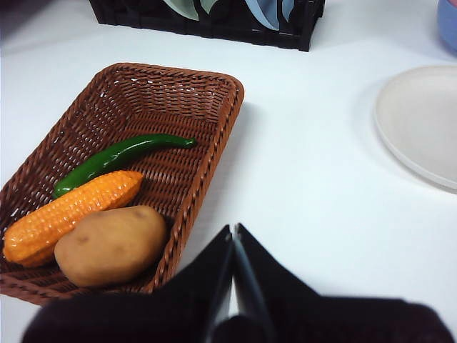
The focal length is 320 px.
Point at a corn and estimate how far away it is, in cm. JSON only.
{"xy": [32, 237], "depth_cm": 28.0}
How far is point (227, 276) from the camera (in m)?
0.103
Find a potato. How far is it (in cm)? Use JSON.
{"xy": [111, 246], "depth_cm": 26.2}
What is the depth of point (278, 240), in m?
0.332
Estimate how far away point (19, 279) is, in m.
0.265
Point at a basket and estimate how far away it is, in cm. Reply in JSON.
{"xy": [131, 99], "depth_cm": 44.1}
